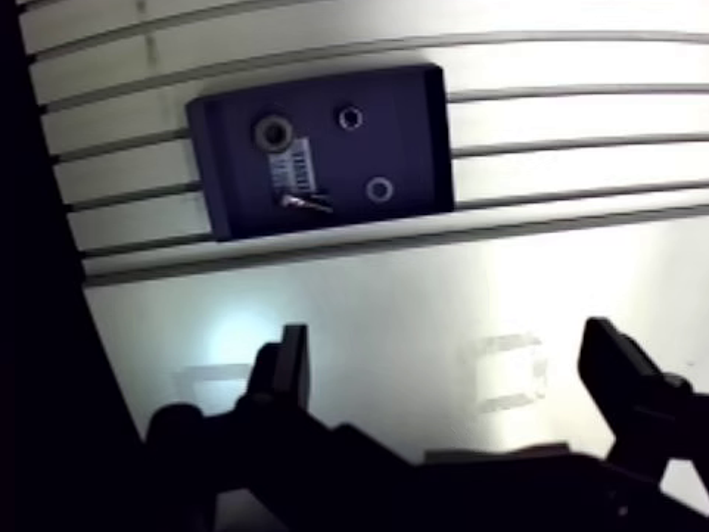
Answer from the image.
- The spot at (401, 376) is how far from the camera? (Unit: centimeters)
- about 57.2 cm
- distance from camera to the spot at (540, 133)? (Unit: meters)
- about 0.478 m
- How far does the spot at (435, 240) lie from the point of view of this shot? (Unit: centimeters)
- about 51.4 cm
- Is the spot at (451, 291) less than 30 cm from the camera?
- no
